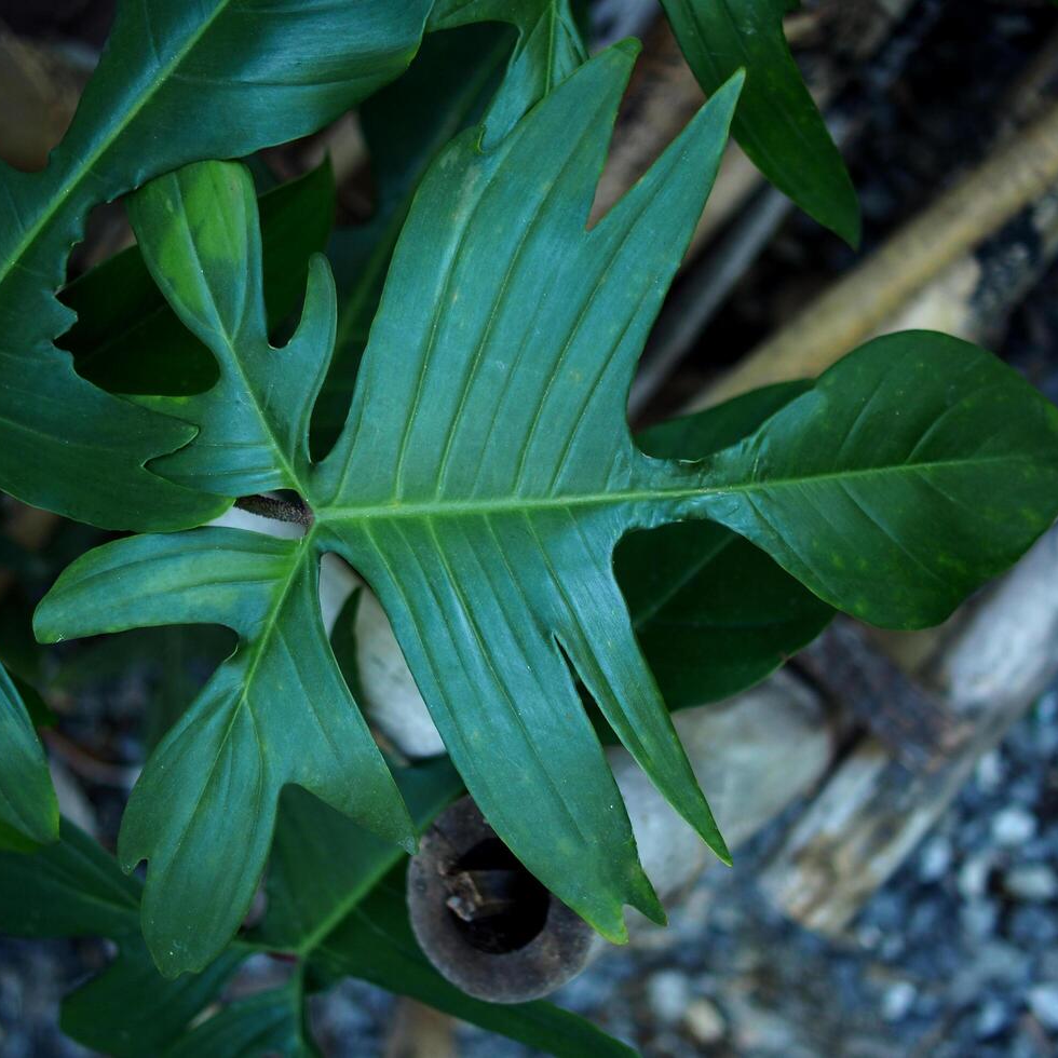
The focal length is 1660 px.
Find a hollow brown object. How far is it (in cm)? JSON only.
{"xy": [489, 913], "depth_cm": 49.7}
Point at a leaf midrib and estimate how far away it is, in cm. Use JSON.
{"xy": [631, 498], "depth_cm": 41.5}
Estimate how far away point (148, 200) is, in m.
0.413
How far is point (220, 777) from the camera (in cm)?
41.8
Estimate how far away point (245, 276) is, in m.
0.413
